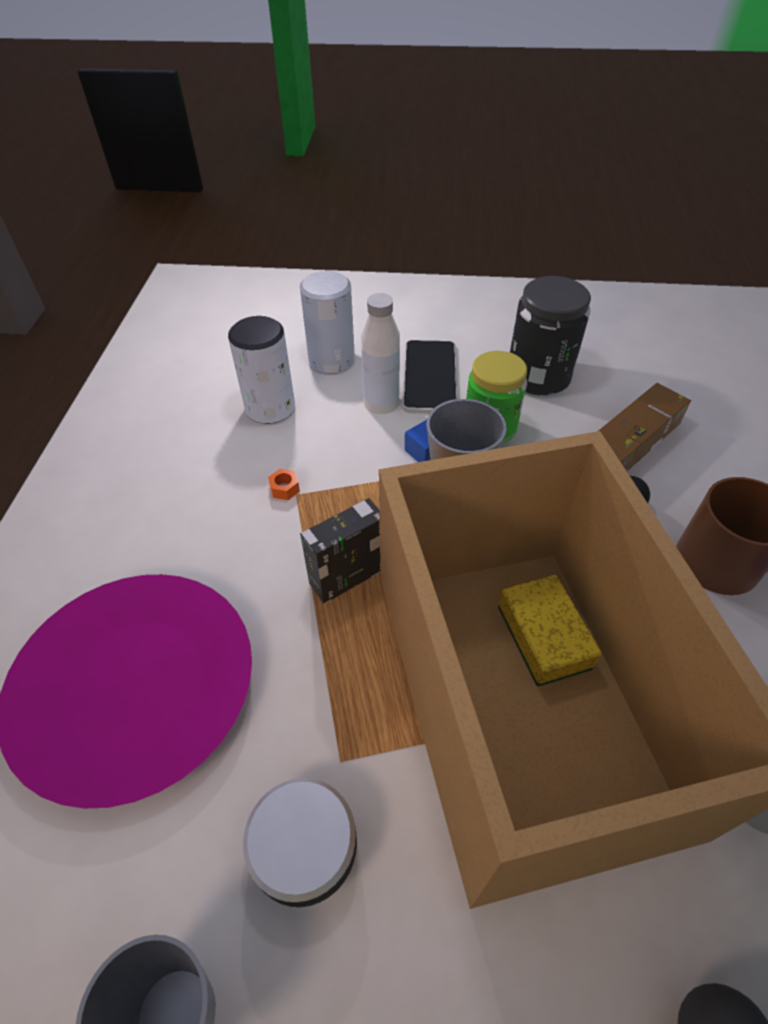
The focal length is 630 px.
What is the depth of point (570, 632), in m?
0.575
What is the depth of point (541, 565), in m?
0.663
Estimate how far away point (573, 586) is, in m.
0.635
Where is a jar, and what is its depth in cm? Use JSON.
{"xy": [550, 331], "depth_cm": 76.0}
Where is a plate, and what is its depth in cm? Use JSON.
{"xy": [124, 691], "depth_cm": 57.7}
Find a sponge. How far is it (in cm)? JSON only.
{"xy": [548, 630], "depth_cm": 57.7}
